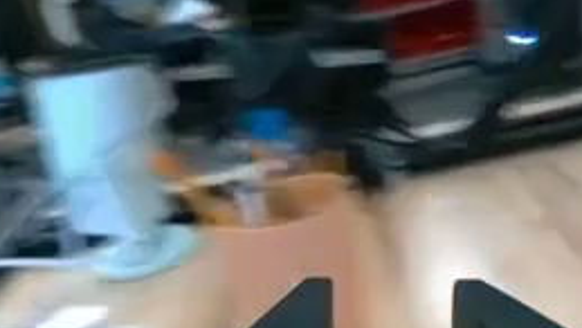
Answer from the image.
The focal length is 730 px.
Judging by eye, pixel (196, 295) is 23.5 inches from the camera.
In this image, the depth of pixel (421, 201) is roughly 26.9 inches.
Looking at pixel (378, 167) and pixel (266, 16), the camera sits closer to pixel (266, 16).
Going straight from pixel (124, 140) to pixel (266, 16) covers 6.8 inches.
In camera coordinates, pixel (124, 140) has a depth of 25.5 inches.
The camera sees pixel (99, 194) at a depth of 25.7 inches.
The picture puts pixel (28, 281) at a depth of 28.1 inches.
